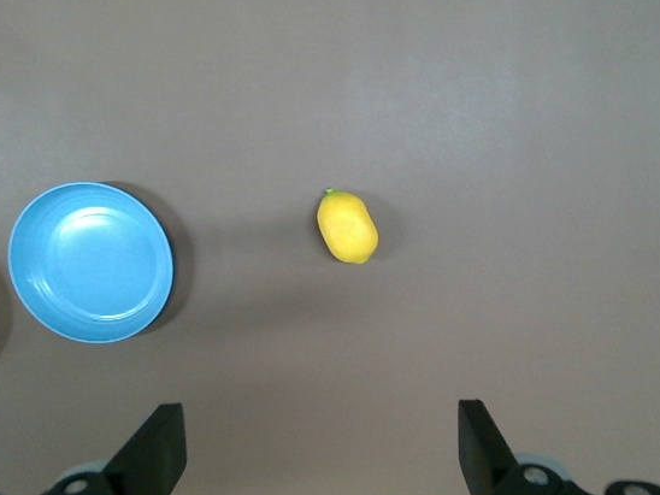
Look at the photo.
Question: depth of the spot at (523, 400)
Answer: 0.594 meters

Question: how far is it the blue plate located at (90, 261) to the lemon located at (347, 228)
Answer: 0.327 meters

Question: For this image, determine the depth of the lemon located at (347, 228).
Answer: 0.509 meters

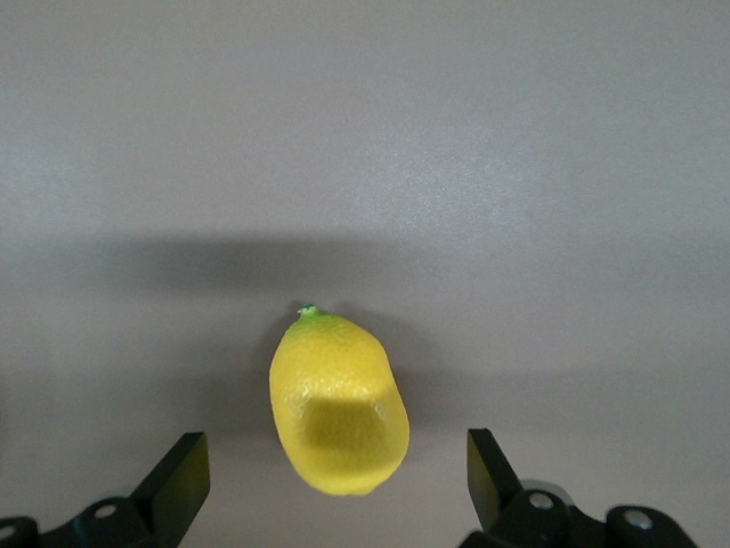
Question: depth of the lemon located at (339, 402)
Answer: 0.183 meters

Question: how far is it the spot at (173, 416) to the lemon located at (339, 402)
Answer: 0.116 meters

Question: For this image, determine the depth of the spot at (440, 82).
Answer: 0.225 meters

